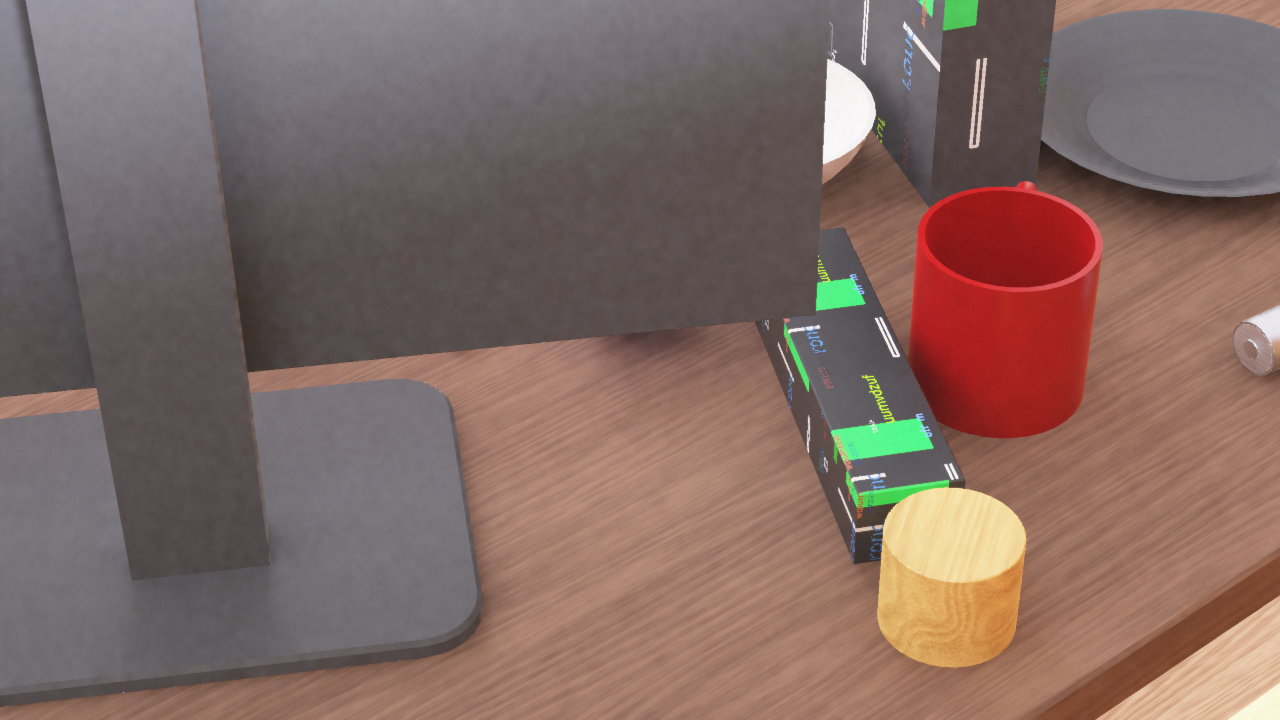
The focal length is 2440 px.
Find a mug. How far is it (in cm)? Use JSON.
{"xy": [999, 332], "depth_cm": 102.4}
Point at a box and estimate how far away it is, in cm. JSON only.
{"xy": [857, 401], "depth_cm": 101.8}
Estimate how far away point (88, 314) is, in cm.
89.6
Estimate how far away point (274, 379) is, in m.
1.095
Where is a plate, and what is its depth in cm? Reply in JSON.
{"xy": [1168, 101], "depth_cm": 126.8}
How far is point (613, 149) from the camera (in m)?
0.920
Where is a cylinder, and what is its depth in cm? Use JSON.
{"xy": [950, 576], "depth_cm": 92.2}
